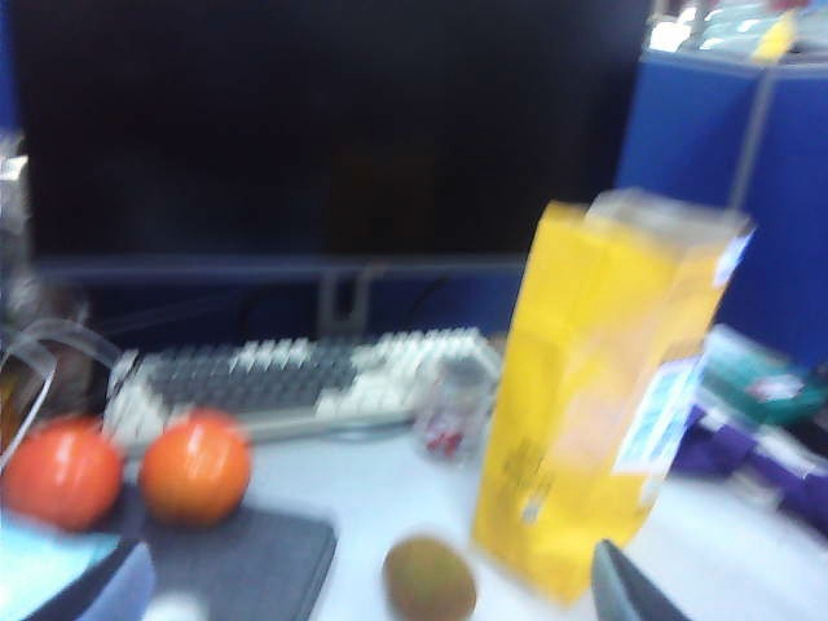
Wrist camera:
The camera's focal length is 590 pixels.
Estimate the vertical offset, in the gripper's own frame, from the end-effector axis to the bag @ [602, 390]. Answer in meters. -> Down by 0.151 meters.
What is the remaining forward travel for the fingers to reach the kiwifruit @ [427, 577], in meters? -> 0.195 meters.
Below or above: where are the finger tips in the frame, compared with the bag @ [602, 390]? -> Below.
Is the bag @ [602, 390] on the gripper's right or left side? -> Right.
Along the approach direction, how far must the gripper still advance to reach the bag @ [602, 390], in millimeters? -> 248 millimeters.
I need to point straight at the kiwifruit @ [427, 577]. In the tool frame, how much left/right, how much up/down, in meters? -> Right by 0.009 meters, then down by 0.267 meters.
